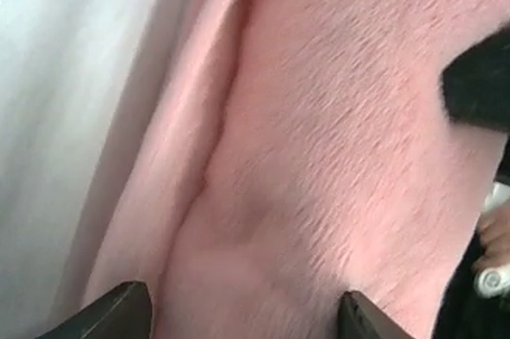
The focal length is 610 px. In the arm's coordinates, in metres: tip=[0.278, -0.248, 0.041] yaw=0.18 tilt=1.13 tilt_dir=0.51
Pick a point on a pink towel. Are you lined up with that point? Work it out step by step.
Pink towel: at (305, 173)
Spot straight below the gripper: (239, 301)
Gap right in the image ≈ 0.017 m
Gap up in the image ≈ 0.030 m
Image right, in the arm's axes = (cos(yaw), sin(yaw)) = (cos(0.18), sin(0.18)) = (0.984, 0.179)
Image up, in the arm's axes = (-sin(yaw), cos(yaw)) = (-0.179, 0.984)
Move = gap right × image right + gap up × image up = 0.017 × (0.984, 0.179) + 0.030 × (-0.179, 0.984) = (0.011, 0.033) m
Goal = tip + move = (0.278, -0.248) + (0.011, 0.033) = (0.289, -0.215) m
Length of the move = √(0.011² + 0.033²) = 0.035 m
Lined up (within 0.02 m)? 0.035 ≥ 0.02, so no
